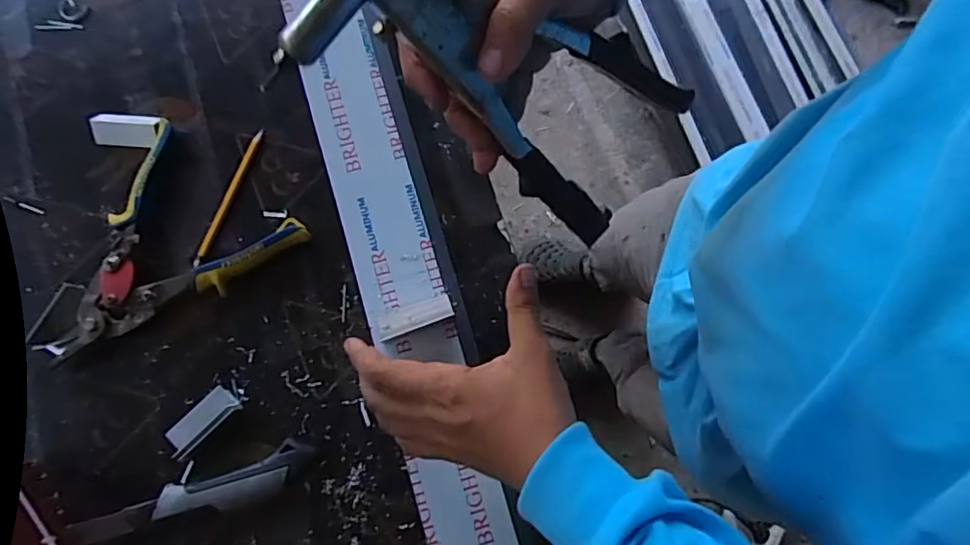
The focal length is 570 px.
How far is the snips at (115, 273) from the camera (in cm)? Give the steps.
Edge pixels: (27, 344), (310, 234)
Physical size across the view: about 27.1 cm
Size in pixels = sqrt((310 - 27)^2 + (344 - 234)^2) = 304 px
Distance = focal length * physical size / size in pixels = 570 * 27.1 / 304 = 50.8 cm
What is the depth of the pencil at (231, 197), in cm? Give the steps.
Edge pixels: (261, 129), (195, 267)
Physical size across the view: about 14.1 cm
Size in pixels = sqrt((261 - 195)^2 + (267 - 129)^2) = 153 px
Distance = focal length * physical size / size in pixels = 570 * 14.1 / 153 = 52.5 cm
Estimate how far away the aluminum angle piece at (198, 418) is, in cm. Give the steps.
Edge pixels: (171, 457), (237, 397)
Physical size across the view: about 7.5 cm
Size in pixels = sqrt((237 - 171)^2 + (457 - 397)^2) = 89 px
Distance = focal length * physical size / size in pixels = 570 * 7.5 / 89 = 48.0 cm
